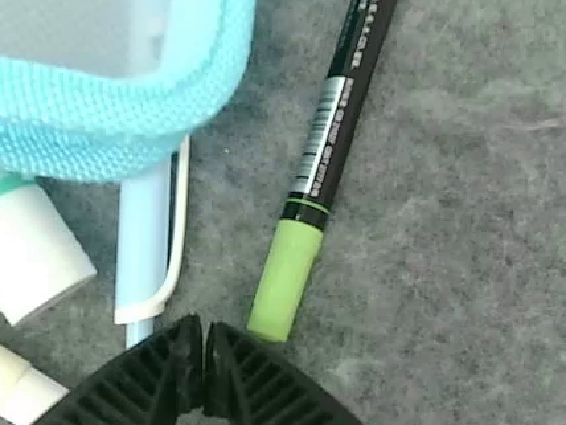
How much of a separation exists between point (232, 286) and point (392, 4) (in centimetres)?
7.6

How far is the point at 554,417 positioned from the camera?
0.482 ft

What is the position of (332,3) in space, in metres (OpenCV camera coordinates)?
(0.012, -0.051, 0.151)

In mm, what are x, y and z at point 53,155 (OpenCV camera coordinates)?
(-43, -11, 111)

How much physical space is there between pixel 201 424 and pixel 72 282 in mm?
44

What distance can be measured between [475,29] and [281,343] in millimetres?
92

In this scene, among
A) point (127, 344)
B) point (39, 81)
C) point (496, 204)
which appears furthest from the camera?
point (496, 204)

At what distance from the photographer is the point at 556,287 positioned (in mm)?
151

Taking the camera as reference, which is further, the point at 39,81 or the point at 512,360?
the point at 512,360

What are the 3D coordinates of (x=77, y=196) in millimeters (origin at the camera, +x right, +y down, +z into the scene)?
(-47, -4, 134)

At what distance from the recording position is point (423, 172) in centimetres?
14.9

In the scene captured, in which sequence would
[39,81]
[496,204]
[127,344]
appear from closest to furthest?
[39,81] < [127,344] < [496,204]

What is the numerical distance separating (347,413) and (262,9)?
0.317 feet

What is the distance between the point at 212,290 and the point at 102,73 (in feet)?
0.184

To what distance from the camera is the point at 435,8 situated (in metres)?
0.155

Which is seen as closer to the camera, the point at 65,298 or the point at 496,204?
the point at 65,298

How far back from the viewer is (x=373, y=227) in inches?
5.71

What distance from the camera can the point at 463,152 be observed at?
152mm

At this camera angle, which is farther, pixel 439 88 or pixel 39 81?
pixel 439 88

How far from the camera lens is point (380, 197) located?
0.480ft

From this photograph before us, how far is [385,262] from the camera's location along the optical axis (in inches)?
5.68

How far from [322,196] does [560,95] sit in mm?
70

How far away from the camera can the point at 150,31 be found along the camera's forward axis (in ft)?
0.461
